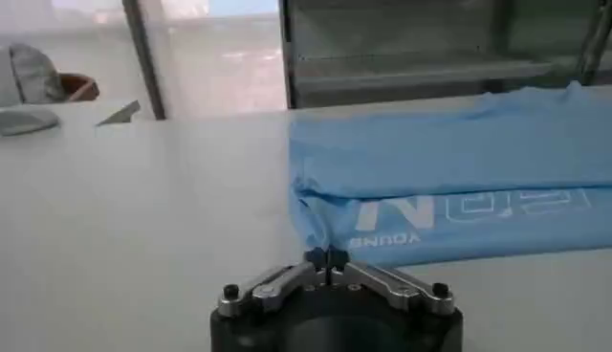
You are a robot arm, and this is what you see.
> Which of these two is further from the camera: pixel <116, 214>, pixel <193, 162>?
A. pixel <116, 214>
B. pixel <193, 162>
B. pixel <193, 162>
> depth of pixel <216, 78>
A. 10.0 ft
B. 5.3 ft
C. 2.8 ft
B. 5.3 ft
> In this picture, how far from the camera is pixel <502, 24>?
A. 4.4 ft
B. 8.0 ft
A. 4.4 ft
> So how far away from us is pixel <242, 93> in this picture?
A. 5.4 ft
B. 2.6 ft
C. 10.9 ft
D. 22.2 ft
A. 5.4 ft
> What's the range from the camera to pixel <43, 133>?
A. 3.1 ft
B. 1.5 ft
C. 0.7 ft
B. 1.5 ft
